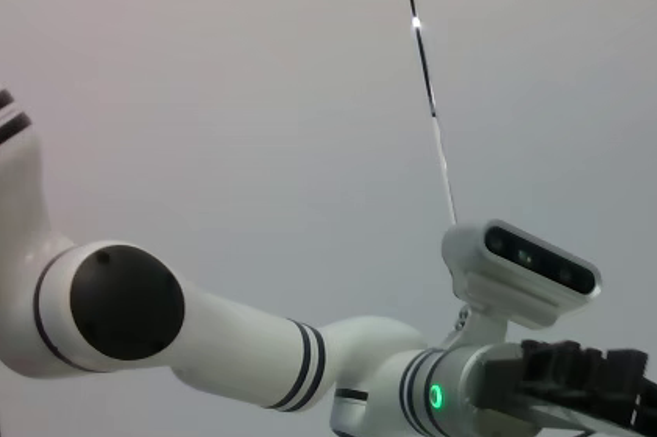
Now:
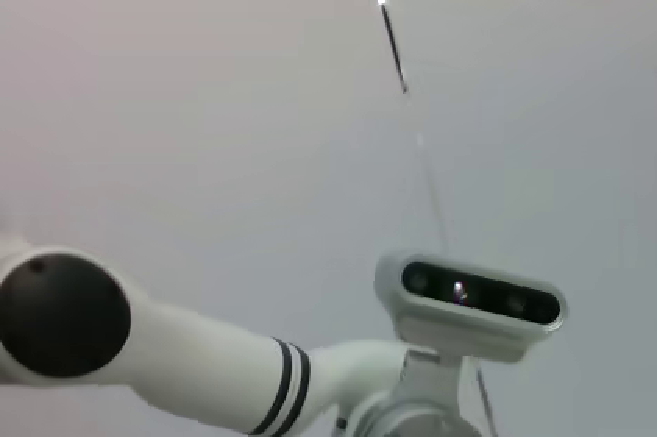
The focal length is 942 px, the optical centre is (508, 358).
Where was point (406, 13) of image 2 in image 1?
[436, 44]
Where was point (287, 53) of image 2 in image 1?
[318, 77]
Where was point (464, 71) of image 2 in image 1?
[489, 104]
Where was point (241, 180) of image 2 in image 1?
[264, 198]
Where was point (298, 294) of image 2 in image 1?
[314, 313]
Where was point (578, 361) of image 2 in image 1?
hidden
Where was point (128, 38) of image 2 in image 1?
[163, 54]
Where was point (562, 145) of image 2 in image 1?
[582, 182]
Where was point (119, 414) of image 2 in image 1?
[129, 422]
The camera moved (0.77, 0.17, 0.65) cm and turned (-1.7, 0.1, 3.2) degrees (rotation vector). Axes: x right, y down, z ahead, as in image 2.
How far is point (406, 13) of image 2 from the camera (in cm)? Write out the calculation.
Match in image 1: (436, 44)
Lens distortion: small
Corrected for the turn = (436, 44) rotated by (1.7, -0.1, -3.2) degrees = (415, 17)
Shift in x = 415 - 406 = 9 px, too small to triangulate
Depth ≈ 83.2 cm
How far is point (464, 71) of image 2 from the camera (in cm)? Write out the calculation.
Match in image 1: (489, 104)
Lens distortion: small
Corrected for the turn = (489, 104) rotated by (1.7, -0.1, -3.2) degrees = (472, 75)
Shift in x = 472 - 464 = 8 px, too small to triangulate
Depth ≈ 83.8 cm
